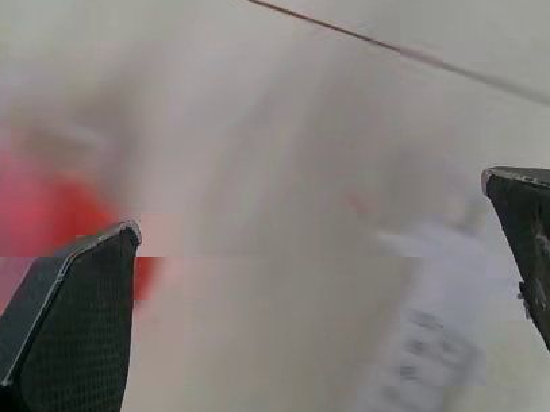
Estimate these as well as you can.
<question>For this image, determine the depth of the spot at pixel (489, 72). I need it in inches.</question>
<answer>It's roughly 9.2 in from the lens.</answer>
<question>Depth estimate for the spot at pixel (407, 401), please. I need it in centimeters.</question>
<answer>That's 18.5 cm.</answer>
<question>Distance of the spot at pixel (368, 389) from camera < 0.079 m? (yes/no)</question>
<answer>No</answer>
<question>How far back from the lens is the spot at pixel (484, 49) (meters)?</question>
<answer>0.238 m, roughly.</answer>
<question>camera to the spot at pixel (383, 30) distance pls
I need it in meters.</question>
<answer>I'd say 0.246 m.</answer>
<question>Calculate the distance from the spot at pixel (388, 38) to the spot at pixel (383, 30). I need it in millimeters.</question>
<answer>Straight line: 5 mm.</answer>
